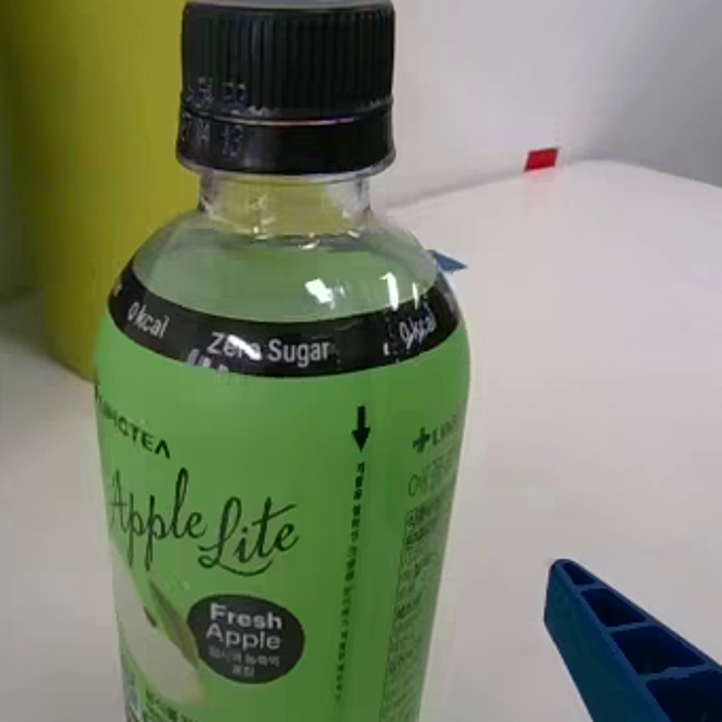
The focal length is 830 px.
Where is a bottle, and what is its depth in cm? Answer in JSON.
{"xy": [282, 562], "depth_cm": 12.3}
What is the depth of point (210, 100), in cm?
11.3
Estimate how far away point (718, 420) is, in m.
0.400
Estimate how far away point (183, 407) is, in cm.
11.7
